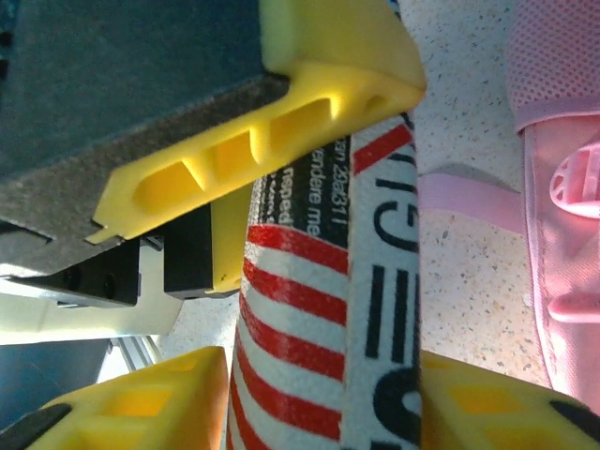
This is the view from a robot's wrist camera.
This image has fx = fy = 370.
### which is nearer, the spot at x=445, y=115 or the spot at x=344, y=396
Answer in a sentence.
Between the spot at x=445, y=115 and the spot at x=344, y=396, the one closer to the camera is the spot at x=344, y=396.

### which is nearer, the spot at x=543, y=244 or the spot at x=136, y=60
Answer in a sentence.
Between the spot at x=543, y=244 and the spot at x=136, y=60, the one closer to the camera is the spot at x=136, y=60.

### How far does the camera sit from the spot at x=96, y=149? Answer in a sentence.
Along the camera's viewing axis, the spot at x=96, y=149 is 3.9 cm out.

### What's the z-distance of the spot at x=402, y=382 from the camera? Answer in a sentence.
From the look of it, the spot at x=402, y=382 is 5.4 cm from the camera.

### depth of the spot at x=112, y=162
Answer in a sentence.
From the lens, the spot at x=112, y=162 is about 4.1 cm away.

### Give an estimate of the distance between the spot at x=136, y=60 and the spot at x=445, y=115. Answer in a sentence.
Taking depth into account, the spot at x=136, y=60 and the spot at x=445, y=115 are 26.0 cm apart.

